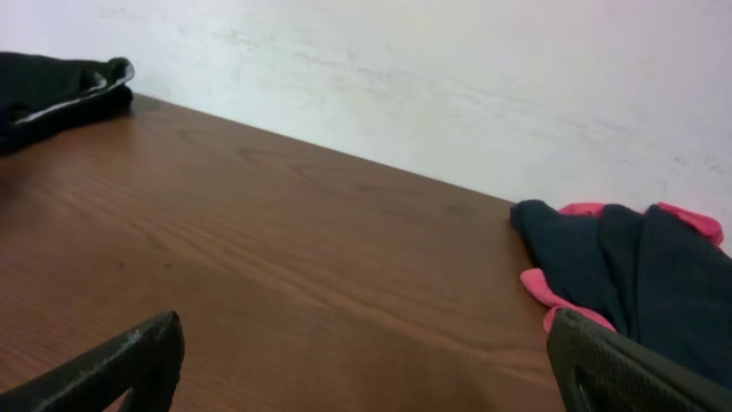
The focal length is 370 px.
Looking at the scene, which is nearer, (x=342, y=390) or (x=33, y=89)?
(x=342, y=390)

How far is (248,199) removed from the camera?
1.511 feet

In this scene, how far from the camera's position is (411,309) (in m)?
0.35

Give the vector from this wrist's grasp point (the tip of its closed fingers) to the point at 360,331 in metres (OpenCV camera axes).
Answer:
(-0.001, 0.073, 0.222)

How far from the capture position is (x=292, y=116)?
0.64 meters

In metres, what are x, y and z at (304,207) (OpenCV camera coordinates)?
(-0.073, 0.004, 0.469)

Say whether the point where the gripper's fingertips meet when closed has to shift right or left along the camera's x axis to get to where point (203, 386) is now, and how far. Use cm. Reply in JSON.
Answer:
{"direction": "left", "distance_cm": 10.8}

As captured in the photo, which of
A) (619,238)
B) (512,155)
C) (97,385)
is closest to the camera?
(97,385)

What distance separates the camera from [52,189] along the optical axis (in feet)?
1.32

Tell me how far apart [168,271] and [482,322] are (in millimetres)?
295

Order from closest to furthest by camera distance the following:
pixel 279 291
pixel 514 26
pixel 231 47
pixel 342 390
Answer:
pixel 342 390
pixel 279 291
pixel 514 26
pixel 231 47

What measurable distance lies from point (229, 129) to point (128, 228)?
1.007 ft

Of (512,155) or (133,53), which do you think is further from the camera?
(133,53)

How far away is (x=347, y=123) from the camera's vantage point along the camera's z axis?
24.37 inches

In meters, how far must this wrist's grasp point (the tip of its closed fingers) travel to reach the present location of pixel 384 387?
0.21

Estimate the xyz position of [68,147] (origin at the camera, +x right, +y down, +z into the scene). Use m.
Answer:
(-0.390, -0.076, 0.487)

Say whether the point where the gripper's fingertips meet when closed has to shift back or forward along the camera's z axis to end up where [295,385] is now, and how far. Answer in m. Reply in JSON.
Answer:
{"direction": "forward", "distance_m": 0.169}

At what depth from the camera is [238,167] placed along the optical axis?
0.53 metres

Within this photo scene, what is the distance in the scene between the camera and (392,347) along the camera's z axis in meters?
0.31

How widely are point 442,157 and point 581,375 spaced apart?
1.770ft

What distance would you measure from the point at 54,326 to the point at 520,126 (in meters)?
0.58

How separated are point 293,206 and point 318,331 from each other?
0.642 feet

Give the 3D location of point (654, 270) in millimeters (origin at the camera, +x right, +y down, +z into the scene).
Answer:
(311, 70, 391)

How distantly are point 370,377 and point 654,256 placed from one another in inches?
14.04

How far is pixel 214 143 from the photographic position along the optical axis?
579 millimetres

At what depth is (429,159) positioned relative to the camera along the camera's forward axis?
60.8 centimetres

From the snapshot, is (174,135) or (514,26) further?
(174,135)
